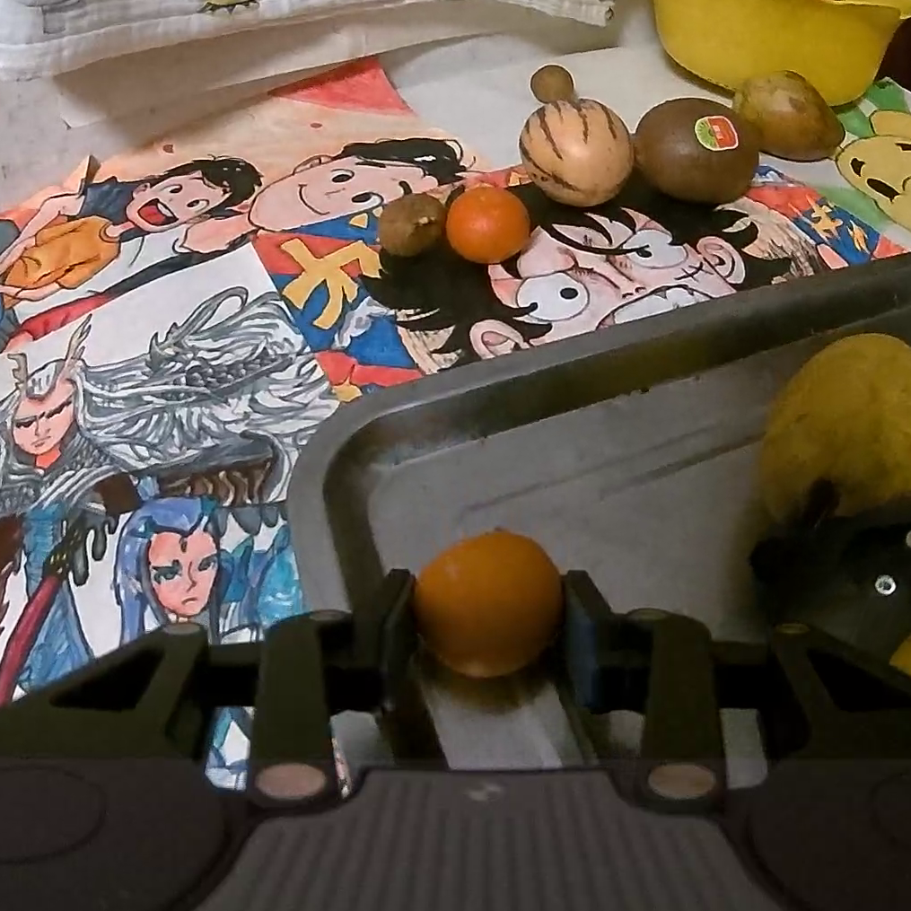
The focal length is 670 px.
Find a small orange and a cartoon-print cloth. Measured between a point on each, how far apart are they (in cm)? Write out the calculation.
Small orange: at (487, 612), depth: about 13.7 cm
Cartoon-print cloth: at (76, 342), depth: about 25.0 cm
Offset in the image plane: about 19.5 cm
Depth offset = 25.0 - 13.7 = 11.3 cm
Total distance = sqrt(offset in the image plane^2 + depth offset^2) = sqrt(19.5^2 + 11.3^2) = 22.5 cm
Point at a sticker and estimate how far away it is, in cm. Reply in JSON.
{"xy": [717, 132], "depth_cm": 27.7}
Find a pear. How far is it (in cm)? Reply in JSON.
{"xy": [852, 423], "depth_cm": 14.5}
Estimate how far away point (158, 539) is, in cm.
18.0
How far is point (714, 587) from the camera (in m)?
0.173
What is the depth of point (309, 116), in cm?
38.5
